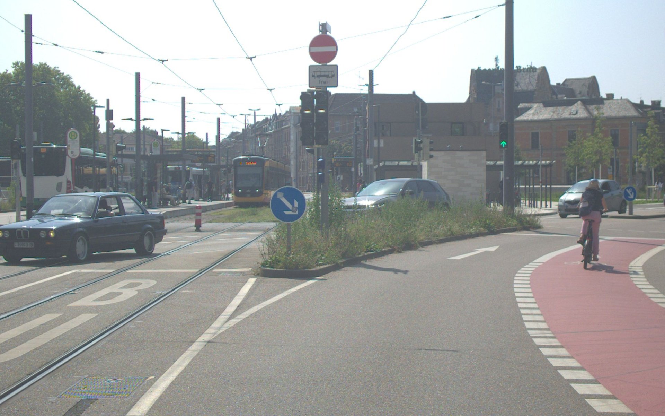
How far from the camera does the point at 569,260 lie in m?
23.4

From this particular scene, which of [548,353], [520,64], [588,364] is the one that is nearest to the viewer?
[588,364]

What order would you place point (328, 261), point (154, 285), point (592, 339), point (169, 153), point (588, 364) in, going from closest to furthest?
point (588, 364), point (592, 339), point (154, 285), point (328, 261), point (169, 153)

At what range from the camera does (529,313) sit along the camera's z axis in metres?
14.2

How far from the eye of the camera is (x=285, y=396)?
27.3 ft

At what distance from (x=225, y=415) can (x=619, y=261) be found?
55.9 ft

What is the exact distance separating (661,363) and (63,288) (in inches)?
356

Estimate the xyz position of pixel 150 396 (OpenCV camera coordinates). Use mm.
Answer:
(-1235, 1314, 8161)

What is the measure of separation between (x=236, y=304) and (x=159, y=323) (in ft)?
7.09

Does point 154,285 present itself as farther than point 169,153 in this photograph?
No

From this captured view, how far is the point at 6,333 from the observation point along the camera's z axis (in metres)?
11.6

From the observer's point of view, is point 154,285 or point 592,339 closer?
point 592,339

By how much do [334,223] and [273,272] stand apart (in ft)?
14.4

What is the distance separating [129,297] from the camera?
598 inches

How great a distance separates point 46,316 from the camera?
1298 centimetres

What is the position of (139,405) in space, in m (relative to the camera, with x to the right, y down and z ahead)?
(-1.26, 1.32, 7.82)

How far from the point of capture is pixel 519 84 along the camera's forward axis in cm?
3637

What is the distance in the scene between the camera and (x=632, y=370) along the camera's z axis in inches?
392

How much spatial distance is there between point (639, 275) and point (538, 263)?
269cm

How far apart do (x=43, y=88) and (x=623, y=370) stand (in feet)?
111

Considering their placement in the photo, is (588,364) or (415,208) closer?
(588,364)

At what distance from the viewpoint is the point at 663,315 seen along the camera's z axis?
1413cm

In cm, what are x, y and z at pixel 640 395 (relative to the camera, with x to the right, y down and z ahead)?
(228, 139, 871)
